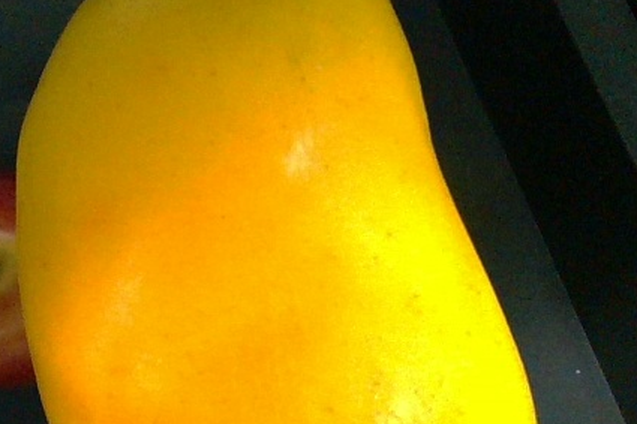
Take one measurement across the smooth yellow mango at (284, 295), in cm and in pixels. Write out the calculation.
Actual size: about 5.3 cm
Edge pixels: (37, 370), (470, 239)
Size in the image = sqrt((470 - 37)^2 + (370 - 239)^2) = 452 px
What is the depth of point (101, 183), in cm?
6.5
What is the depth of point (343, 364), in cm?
6.2
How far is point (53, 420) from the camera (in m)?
0.071
